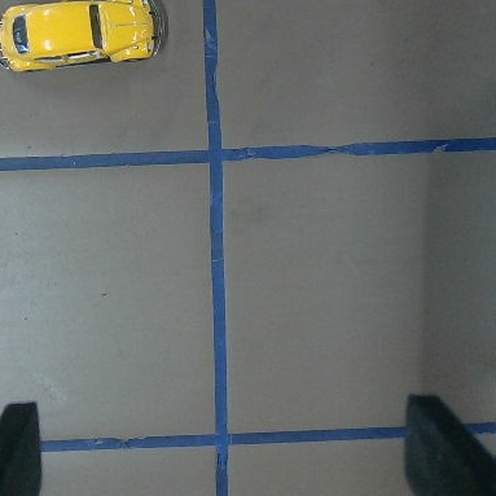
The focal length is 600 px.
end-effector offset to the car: 0.111 m to the left / 0.143 m up / 0.280 m forward.
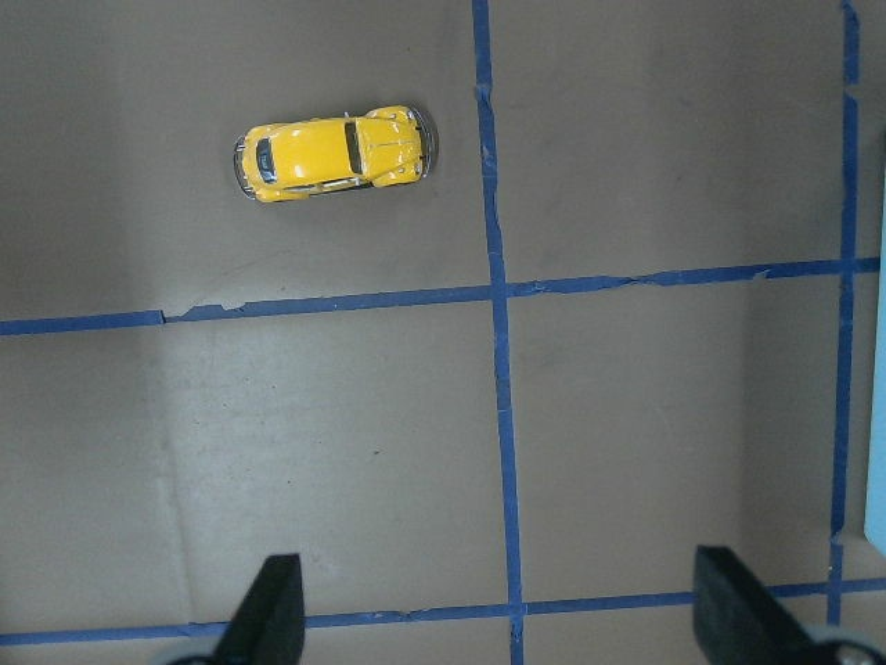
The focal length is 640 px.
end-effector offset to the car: 0.051 m to the left / 0.149 m up / 0.252 m forward.
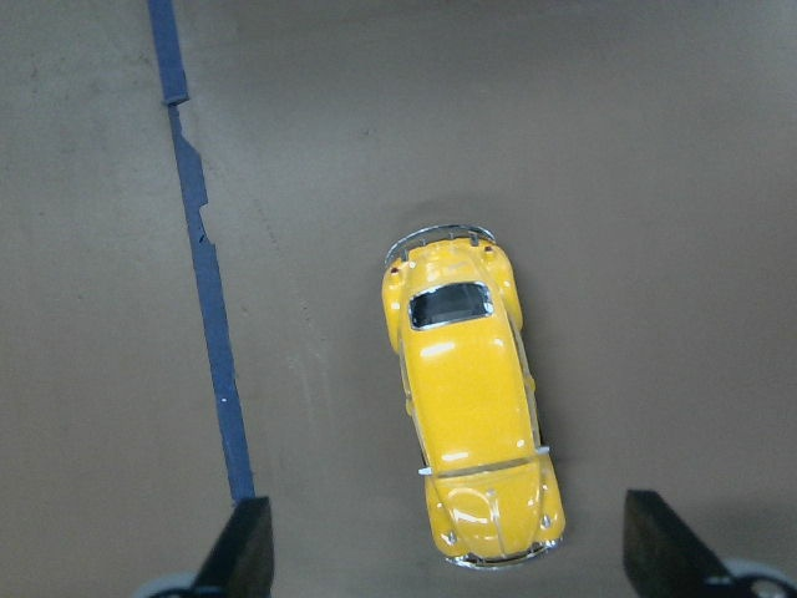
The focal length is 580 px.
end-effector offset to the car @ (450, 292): 0.004 m to the right / 0.057 m up / 0.037 m forward.
